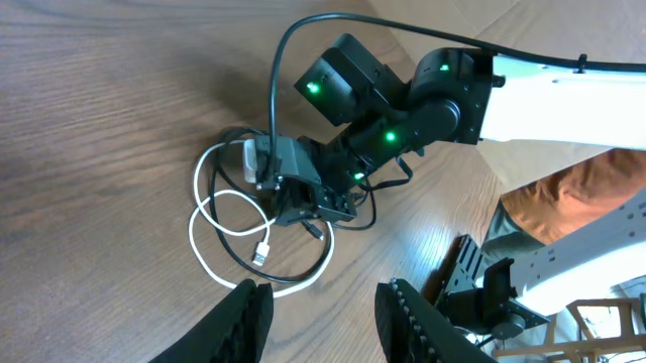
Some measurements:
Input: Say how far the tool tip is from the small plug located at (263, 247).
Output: 326 millimetres
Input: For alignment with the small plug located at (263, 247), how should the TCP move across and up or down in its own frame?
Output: left 76 millimetres / down 181 millimetres
